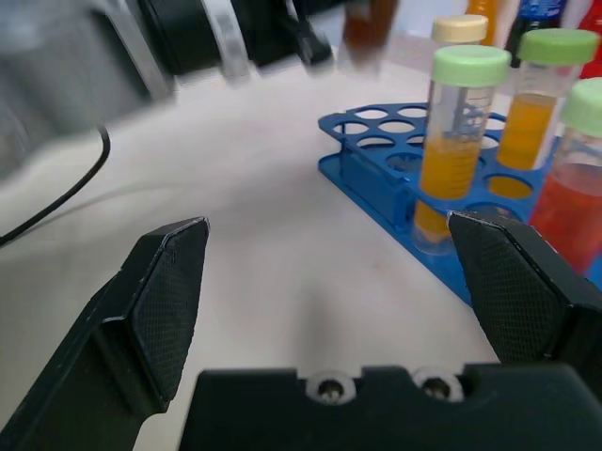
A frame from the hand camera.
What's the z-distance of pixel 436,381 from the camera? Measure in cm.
approximately 5.0 cm
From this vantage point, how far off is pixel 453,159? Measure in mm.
approximately 193 mm
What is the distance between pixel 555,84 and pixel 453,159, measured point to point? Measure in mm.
approximately 69 mm
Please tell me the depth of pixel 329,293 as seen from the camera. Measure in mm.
approximately 210 mm
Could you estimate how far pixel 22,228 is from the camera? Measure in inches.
approximately 10.7 in
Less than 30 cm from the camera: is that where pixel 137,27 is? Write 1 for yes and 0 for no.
1
